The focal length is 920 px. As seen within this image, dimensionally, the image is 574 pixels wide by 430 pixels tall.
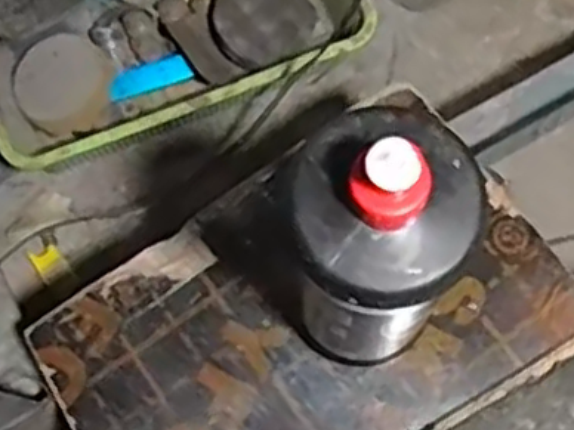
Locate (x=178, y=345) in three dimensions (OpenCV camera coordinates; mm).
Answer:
(-68, 81, 576)

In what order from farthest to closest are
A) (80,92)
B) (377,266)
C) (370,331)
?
(80,92)
(370,331)
(377,266)

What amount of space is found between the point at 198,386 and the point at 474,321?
0.175 m

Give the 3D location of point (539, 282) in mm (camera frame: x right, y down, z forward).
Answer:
(159, 43, 585)

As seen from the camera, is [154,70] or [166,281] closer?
[166,281]

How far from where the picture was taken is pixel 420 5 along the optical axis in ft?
2.720

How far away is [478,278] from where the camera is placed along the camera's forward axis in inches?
23.00

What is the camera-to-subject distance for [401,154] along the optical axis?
31.8cm

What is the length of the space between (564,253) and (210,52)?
33.6 cm

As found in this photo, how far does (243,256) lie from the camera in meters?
0.595

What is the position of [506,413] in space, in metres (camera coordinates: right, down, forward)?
(0.130, 0.117, 0.552)

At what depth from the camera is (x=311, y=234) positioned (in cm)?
35.6

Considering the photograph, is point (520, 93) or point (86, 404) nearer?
point (86, 404)

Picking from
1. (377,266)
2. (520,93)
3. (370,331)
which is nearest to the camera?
(377,266)

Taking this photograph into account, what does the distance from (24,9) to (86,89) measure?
309 mm

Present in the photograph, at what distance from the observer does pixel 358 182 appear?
1.104 feet

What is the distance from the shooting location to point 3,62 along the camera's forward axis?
754mm

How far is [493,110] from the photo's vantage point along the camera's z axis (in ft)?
2.252

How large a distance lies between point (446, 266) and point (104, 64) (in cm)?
50.7

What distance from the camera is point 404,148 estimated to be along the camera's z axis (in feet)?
1.046

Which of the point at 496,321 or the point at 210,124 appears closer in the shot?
the point at 496,321

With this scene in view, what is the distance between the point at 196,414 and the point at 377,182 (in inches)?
11.55

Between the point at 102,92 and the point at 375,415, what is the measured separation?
1.255ft
